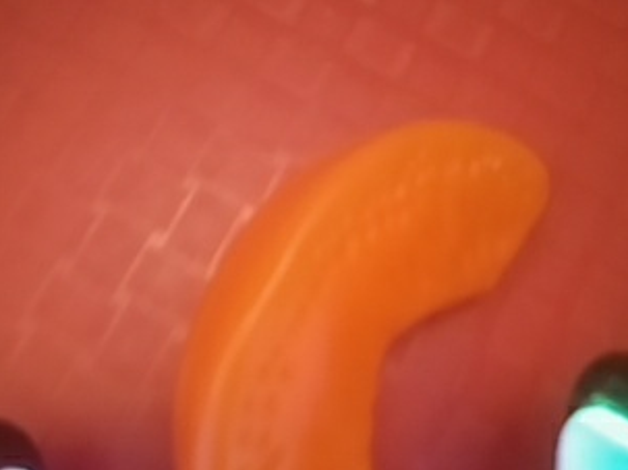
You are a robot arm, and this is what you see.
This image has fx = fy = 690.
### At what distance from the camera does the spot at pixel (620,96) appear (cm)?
About 9.5 cm.

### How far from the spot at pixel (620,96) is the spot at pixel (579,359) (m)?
Roughly 0.037 m.

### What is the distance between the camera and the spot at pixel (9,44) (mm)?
About 88 mm from the camera.

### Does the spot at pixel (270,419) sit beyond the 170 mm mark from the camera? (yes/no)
No

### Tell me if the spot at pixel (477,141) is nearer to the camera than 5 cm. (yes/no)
No

